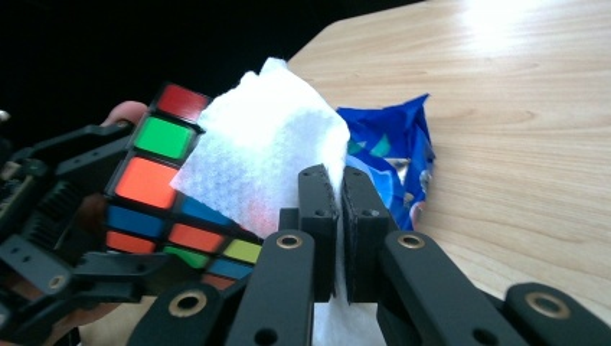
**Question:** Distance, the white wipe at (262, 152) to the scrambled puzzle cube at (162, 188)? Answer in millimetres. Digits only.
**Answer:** 37

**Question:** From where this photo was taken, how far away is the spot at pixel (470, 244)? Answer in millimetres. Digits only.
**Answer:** 177

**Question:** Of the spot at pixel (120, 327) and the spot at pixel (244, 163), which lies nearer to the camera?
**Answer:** spot at pixel (244, 163)

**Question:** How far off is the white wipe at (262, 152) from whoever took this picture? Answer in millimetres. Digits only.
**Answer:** 103

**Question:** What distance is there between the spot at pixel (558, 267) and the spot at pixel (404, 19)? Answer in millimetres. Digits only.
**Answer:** 394

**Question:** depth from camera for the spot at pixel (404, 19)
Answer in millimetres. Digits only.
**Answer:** 441

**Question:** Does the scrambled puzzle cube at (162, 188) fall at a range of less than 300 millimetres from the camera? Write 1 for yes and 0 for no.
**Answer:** 1

